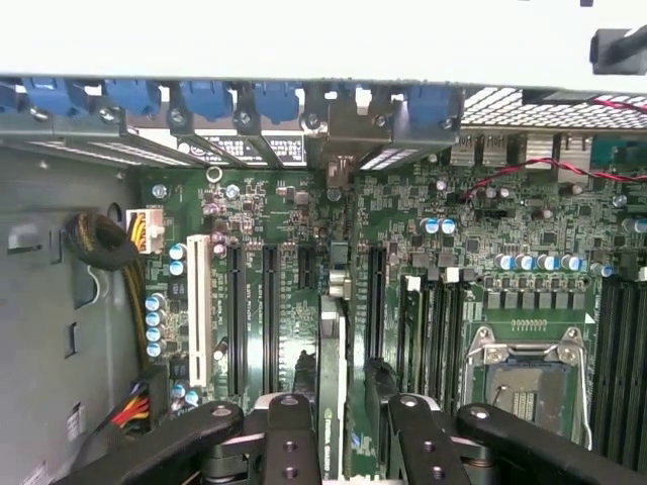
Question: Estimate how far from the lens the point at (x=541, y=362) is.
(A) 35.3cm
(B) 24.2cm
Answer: (B) 24.2cm

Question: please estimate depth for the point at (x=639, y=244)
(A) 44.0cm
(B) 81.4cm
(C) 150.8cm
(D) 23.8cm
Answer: (D) 23.8cm

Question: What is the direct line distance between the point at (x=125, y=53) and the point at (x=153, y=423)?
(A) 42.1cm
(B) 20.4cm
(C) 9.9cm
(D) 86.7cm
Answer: (B) 20.4cm

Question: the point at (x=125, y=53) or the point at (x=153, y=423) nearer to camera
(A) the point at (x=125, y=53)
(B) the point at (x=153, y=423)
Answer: (A) the point at (x=125, y=53)

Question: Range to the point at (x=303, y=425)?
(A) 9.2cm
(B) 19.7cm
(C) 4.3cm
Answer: (A) 9.2cm

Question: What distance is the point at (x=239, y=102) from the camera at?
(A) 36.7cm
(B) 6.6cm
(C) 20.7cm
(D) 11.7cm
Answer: (D) 11.7cm

